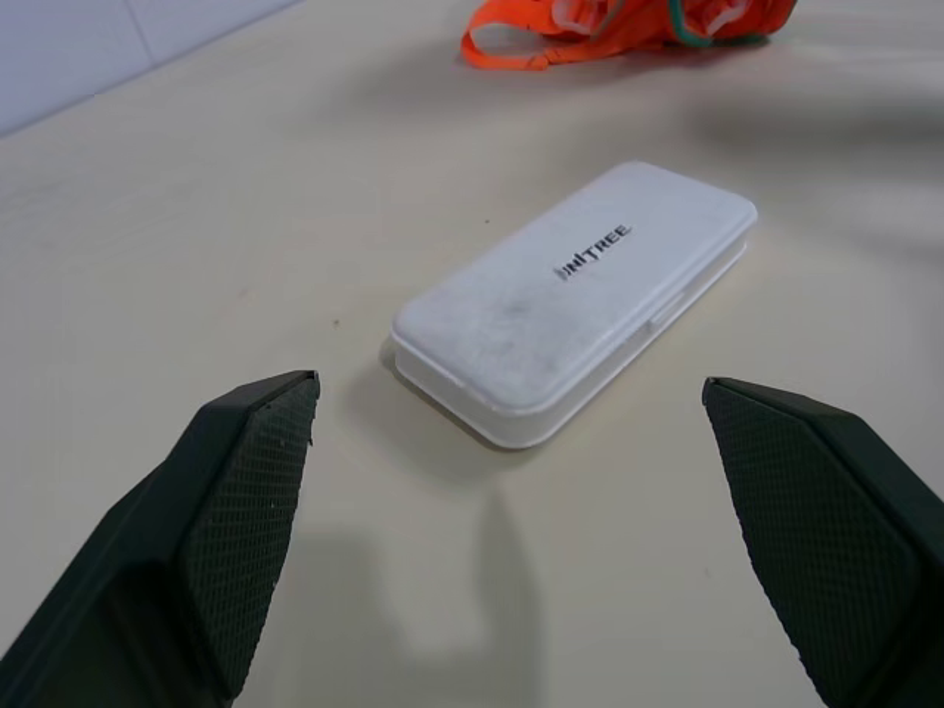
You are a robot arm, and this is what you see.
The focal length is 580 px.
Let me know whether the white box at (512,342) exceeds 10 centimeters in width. no
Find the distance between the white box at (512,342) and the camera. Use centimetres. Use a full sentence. The photo places the white box at (512,342) at a depth of 19.1 centimeters.
